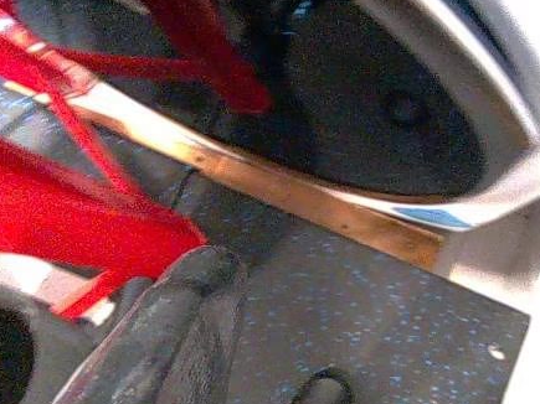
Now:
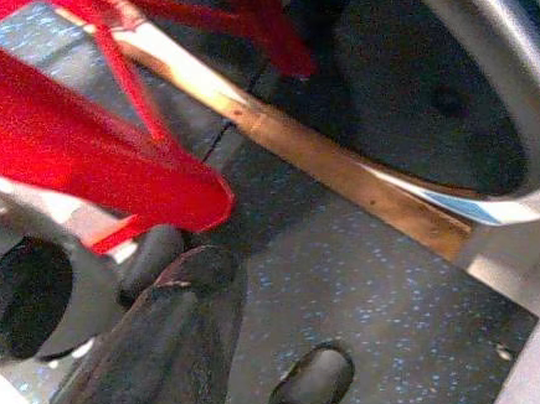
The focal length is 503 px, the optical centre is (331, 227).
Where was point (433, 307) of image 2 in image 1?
[421, 319]
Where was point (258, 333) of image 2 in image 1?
[251, 374]
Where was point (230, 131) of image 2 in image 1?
[193, 177]
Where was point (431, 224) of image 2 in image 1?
[405, 239]
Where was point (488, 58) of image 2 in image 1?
[428, 52]
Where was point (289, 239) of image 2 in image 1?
[268, 274]
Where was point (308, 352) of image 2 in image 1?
[304, 384]
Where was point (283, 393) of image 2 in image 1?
out of view
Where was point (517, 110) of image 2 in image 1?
[464, 100]
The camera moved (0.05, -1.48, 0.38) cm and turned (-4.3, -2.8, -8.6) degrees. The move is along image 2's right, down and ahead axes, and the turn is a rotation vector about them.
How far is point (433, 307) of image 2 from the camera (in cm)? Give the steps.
Same point in image 1: (421, 319)
Lens distortion: small
Without the rotation = (421, 319) rotated by (4.3, 2.8, 8.6) degrees = (433, 295)
Disparity in y = 295 - 307 = -12 px
Pixels from centre = 295 - 227 = 68 px
Depth = (focal length · move down - pixels from centre · move ahead) / disparity = (503 · (-1.48) - 68 · 0.38) / (-12) = (-744.44 - 25.84) / (-12) = -770.28 / (-12) = 64.2 cm
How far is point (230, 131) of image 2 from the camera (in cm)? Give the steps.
Same point in image 1: (193, 177)
Lens distortion: small
Without the rotation = (193, 177) rotated by (4.3, 2.8, 8.6) degrees = (229, 121)
Disparity in y = 121 - 131 = -10 px
Pixels from centre = 121 - 227 = -106 px
Depth = (focal length · move down - pixels from centre · move ahead) / disparity = (503 · (-1.48) - (-106) · 0.38) / (-10) = (-744.44 - (-40.28)) / (-10) = -704.16 / (-10) = 70.4 cm
